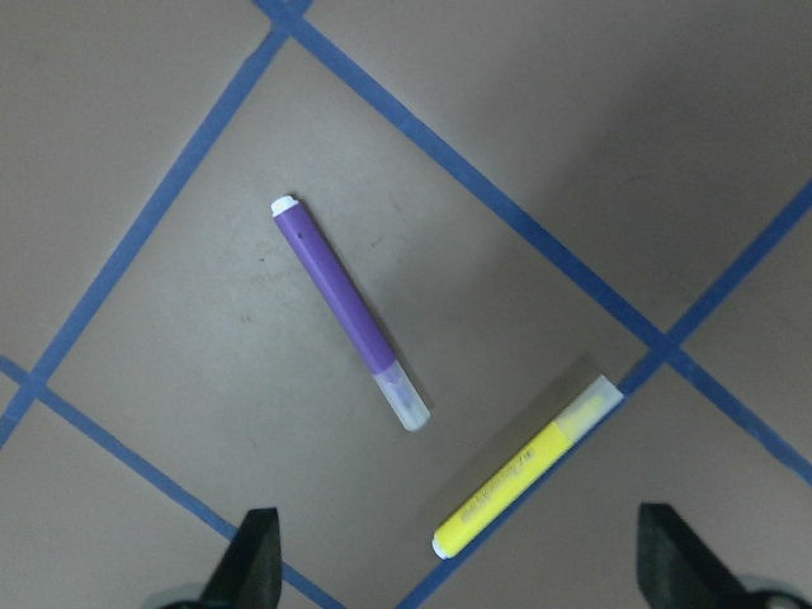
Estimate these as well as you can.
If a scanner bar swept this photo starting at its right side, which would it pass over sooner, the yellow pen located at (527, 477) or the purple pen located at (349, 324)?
the yellow pen

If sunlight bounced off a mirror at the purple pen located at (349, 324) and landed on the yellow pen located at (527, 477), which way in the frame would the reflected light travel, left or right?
right

